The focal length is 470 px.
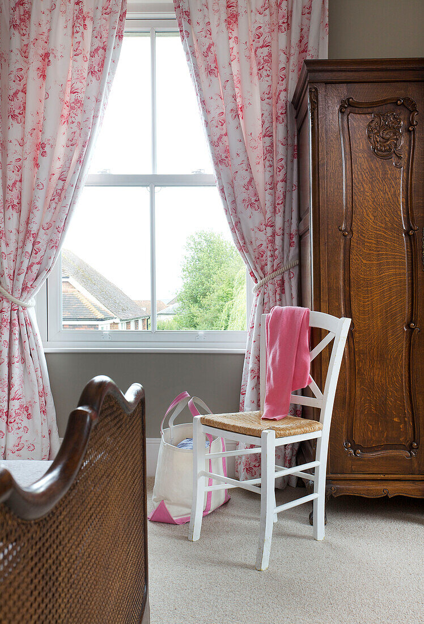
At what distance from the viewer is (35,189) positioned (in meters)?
2.59

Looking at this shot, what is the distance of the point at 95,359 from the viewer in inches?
110

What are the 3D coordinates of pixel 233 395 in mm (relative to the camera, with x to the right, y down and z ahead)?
(129, 493, 2758)

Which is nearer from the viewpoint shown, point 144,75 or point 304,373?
point 304,373

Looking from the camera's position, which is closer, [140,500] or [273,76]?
[140,500]

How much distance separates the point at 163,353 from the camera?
2771 mm

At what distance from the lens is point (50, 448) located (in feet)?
8.70

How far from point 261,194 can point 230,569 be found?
1866 millimetres

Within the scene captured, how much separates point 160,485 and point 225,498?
0.35m

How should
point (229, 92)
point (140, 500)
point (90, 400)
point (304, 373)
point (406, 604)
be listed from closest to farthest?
1. point (90, 400)
2. point (140, 500)
3. point (406, 604)
4. point (304, 373)
5. point (229, 92)

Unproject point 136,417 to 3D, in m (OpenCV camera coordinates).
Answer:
(-0.19, 0.26, 1.16)

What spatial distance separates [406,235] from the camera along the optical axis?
2.11 meters

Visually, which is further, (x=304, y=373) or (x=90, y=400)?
(x=304, y=373)

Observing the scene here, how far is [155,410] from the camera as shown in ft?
9.07

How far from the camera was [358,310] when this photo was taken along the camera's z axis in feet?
6.93

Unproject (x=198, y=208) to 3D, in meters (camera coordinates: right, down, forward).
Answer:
(-0.08, -0.63, 2.85)

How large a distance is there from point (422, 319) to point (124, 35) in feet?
7.76

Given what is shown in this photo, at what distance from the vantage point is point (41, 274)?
2.65m

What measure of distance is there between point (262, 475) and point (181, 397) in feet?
2.19

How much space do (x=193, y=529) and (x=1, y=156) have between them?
2.21 meters

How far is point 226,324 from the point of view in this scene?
112 inches

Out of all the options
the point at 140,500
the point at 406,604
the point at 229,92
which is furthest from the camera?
the point at 229,92

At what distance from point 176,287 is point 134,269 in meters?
0.28
